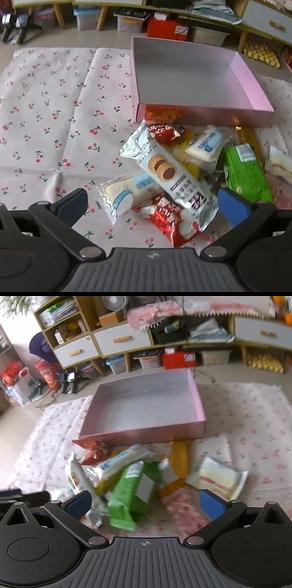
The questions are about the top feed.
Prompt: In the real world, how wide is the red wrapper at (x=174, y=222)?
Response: 0.036 m

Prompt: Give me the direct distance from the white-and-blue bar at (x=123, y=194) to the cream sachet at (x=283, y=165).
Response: 0.274 m

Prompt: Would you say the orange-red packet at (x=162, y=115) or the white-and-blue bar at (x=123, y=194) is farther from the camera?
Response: The orange-red packet

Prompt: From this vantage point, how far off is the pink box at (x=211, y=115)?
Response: 0.325 m

